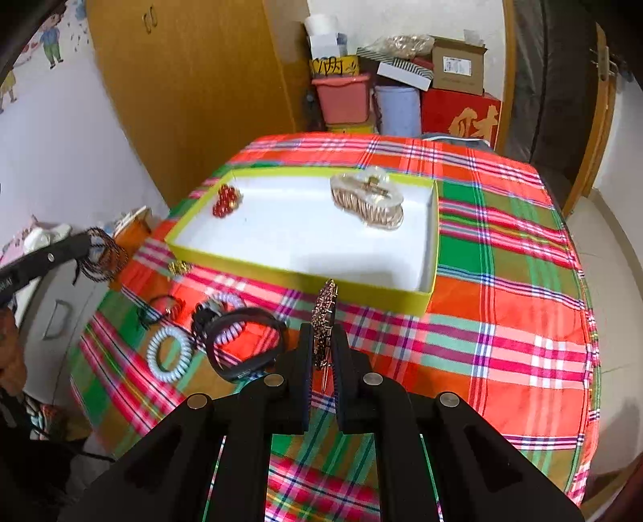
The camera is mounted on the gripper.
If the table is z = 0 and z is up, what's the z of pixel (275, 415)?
approx. 9.8 cm
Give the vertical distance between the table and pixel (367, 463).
approx. 0.0 cm
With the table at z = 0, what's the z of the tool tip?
approx. 5.1 cm
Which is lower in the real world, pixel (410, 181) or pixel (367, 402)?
pixel (410, 181)
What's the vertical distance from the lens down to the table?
approx. 17.4 cm
